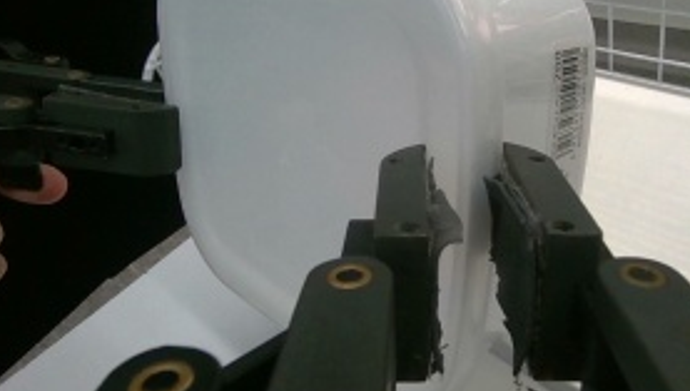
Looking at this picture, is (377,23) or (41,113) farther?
(41,113)

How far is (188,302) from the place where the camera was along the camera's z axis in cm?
52.5

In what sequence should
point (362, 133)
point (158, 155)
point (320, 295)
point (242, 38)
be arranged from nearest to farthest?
1. point (320, 295)
2. point (362, 133)
3. point (242, 38)
4. point (158, 155)

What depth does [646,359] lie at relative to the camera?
0.053 metres

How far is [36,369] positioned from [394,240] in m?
0.546

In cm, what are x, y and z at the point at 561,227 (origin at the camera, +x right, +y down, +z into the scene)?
(3.2, 0.5, 7.6)

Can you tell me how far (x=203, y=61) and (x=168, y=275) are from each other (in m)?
0.417

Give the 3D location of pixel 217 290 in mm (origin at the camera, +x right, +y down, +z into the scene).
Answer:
(-114, 86, 524)

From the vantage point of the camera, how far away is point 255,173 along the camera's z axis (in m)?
0.186

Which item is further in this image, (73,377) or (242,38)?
(73,377)

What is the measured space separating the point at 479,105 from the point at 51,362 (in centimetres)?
53.3

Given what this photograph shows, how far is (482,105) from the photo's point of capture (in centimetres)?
10.5

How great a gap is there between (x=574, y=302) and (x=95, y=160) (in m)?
0.157

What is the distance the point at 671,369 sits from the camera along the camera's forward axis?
0.050m

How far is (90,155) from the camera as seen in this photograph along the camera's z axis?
0.593 ft

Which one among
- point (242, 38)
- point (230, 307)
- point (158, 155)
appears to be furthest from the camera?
point (230, 307)

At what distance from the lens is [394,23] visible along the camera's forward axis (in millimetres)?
116

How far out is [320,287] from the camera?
6.7cm

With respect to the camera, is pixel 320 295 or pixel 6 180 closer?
pixel 320 295

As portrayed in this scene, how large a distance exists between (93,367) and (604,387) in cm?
51.8

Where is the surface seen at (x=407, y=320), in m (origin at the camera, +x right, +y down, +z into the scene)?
(0.009, 0.018, 0.077)

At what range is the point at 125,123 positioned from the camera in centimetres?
17.9

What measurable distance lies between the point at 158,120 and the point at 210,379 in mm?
143
